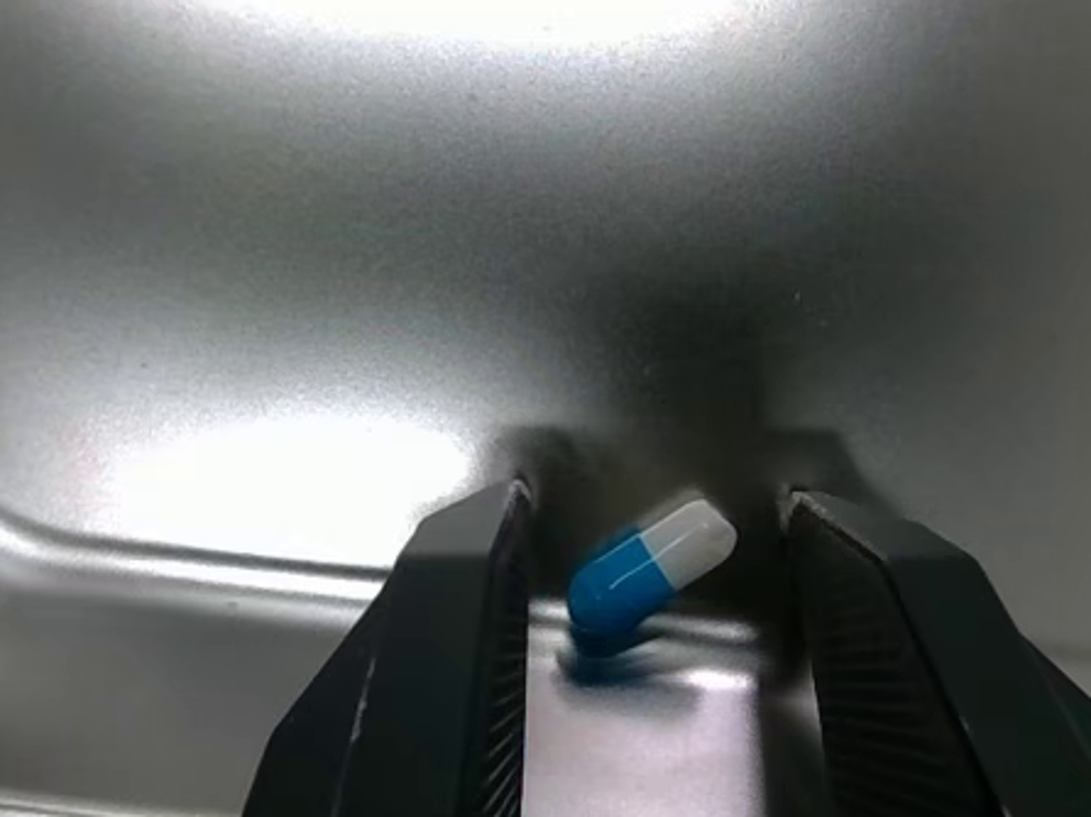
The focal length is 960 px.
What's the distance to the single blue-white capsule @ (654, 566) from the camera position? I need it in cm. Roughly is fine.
10

